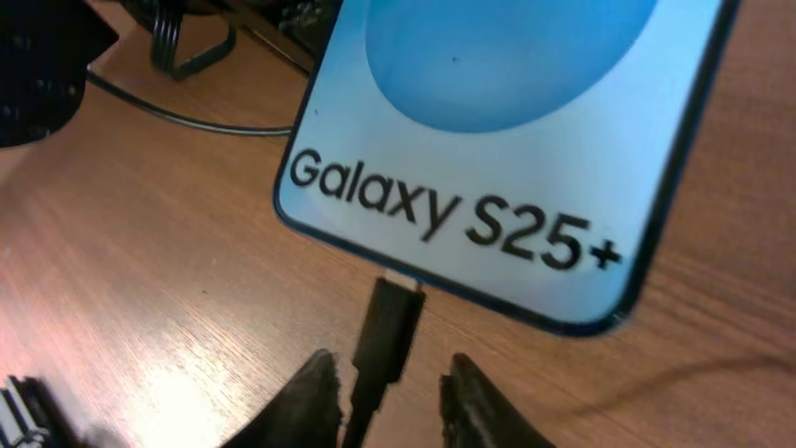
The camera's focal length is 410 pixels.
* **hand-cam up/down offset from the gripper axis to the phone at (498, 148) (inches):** up by 2.1
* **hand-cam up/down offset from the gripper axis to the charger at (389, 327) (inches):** up by 0.8
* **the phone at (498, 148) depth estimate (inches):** 2.8
